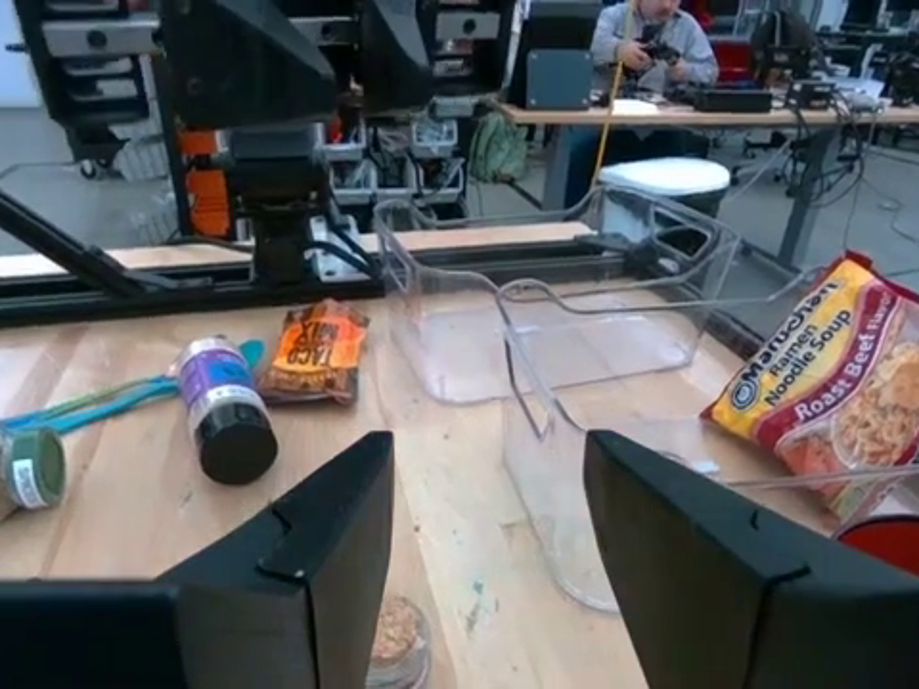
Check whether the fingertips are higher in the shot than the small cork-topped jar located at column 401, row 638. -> yes
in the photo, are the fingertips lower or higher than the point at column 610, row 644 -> higher
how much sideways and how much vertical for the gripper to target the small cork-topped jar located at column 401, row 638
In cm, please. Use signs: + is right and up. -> -2.0, -11.9
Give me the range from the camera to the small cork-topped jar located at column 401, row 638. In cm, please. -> 21.9
